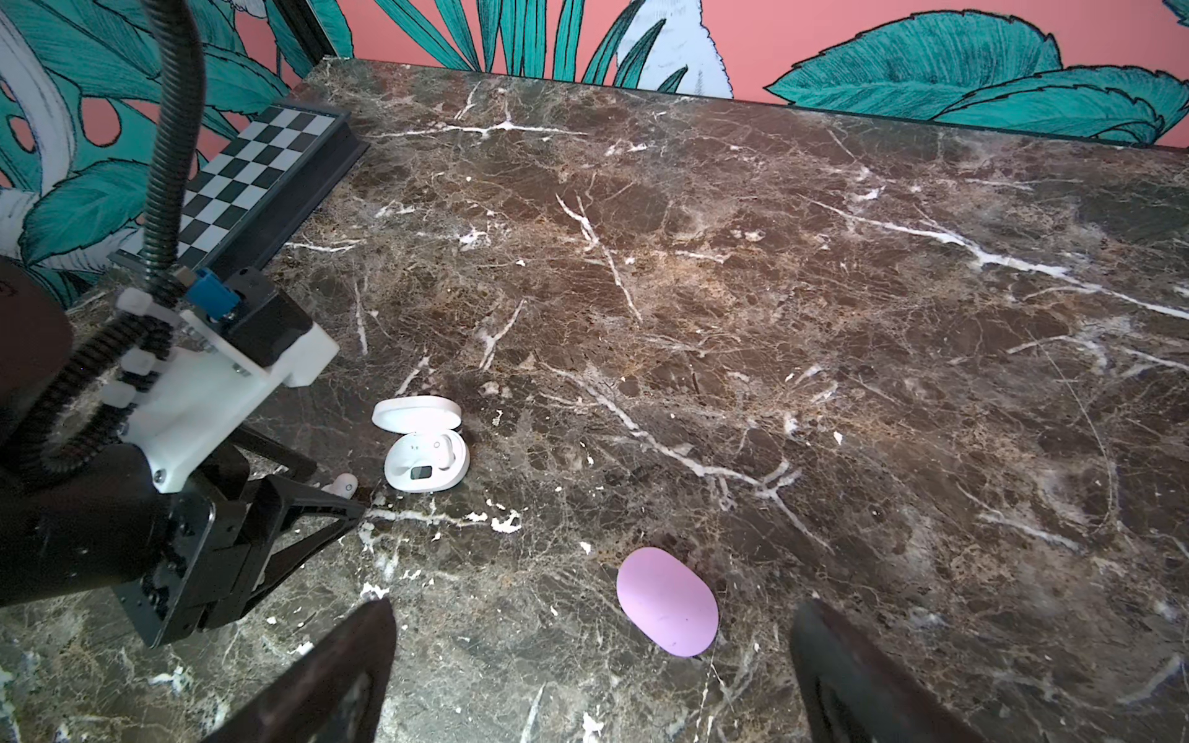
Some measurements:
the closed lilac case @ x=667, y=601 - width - 4.1 centimetres
